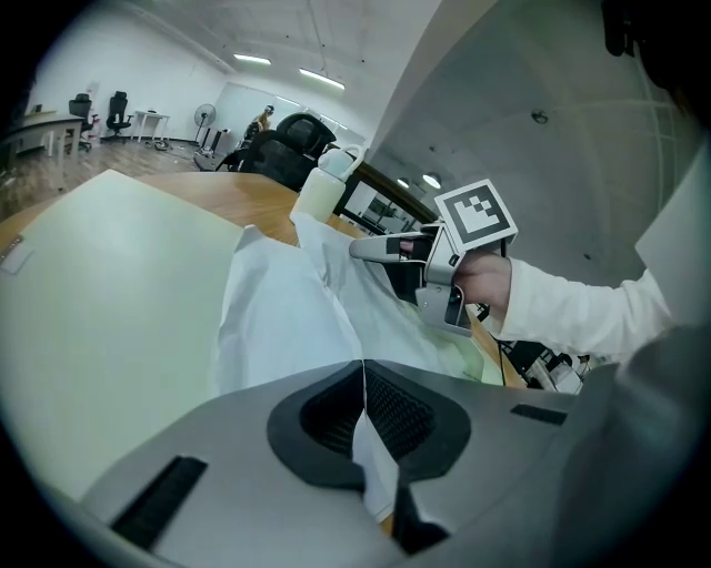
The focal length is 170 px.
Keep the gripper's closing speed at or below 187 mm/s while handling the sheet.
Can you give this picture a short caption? Two grippers holding a white sheet
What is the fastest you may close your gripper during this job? 187 mm/s
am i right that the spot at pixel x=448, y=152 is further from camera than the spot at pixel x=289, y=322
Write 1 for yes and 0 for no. 1
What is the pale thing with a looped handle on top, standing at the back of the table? A water bottle
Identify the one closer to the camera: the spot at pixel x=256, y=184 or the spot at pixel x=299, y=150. The spot at pixel x=256, y=184.
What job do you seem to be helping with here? Handling a thin white sheet of material on a table with two grippers.
